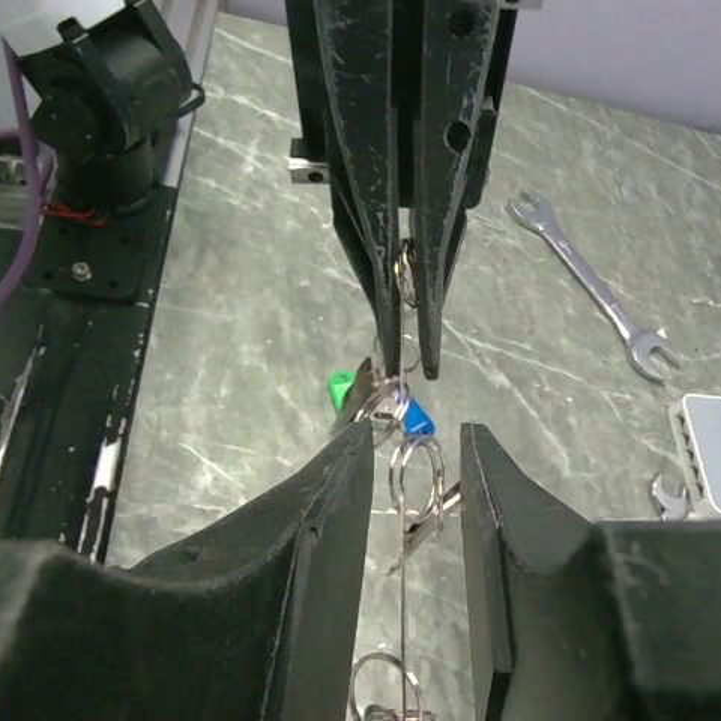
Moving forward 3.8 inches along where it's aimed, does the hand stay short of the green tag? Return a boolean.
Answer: true
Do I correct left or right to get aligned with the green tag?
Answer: left
